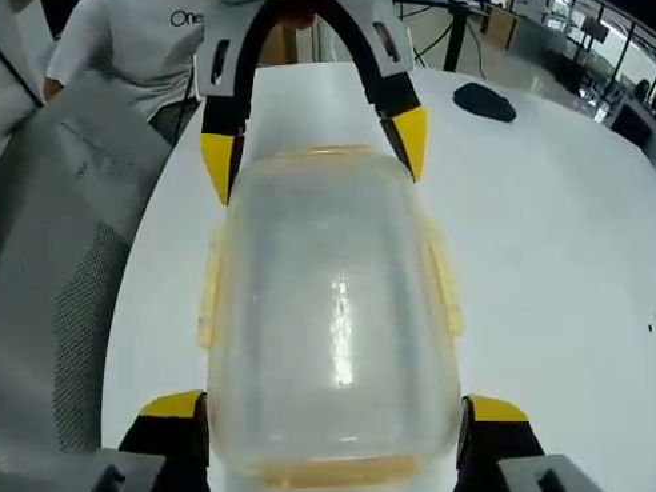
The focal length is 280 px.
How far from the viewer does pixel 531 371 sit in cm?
16.0

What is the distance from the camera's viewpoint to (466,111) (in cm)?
34.0

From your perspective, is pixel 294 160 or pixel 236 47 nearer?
pixel 236 47

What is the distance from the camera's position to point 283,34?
136.7cm

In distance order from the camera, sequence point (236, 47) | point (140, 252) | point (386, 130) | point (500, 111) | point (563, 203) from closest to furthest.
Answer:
point (236, 47) → point (386, 130) → point (140, 252) → point (563, 203) → point (500, 111)

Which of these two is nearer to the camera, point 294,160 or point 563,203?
point 294,160

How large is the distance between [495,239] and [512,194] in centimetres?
7.6

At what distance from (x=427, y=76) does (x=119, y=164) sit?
0.48 m

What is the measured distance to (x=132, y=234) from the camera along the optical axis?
0.837 feet

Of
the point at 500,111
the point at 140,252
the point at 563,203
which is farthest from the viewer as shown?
the point at 500,111

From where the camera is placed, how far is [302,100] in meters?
0.35

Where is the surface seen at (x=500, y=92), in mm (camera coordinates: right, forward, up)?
(320, 394, 292)

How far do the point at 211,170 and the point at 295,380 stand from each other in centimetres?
13.0

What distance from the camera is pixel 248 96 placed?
0.14 m

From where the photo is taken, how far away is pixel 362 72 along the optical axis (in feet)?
0.45

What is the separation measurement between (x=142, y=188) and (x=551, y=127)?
0.63m

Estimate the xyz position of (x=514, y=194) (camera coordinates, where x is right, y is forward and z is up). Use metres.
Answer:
(0.202, 0.254, 0.059)

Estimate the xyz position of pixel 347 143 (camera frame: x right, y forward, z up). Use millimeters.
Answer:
(21, 291, 112)

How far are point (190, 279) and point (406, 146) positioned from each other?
0.620 ft

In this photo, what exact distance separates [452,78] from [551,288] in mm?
403

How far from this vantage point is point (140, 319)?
0.624 ft

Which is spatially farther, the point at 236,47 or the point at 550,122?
the point at 550,122

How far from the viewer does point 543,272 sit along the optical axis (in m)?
0.20
